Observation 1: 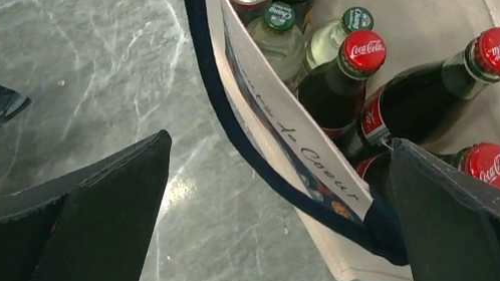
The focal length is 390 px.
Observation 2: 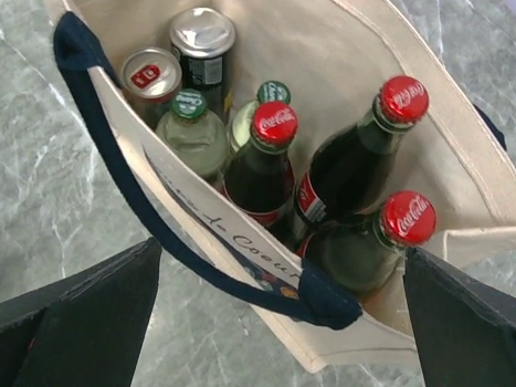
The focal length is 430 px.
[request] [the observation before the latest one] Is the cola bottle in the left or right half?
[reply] Right.
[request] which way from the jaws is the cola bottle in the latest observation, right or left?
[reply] Right.
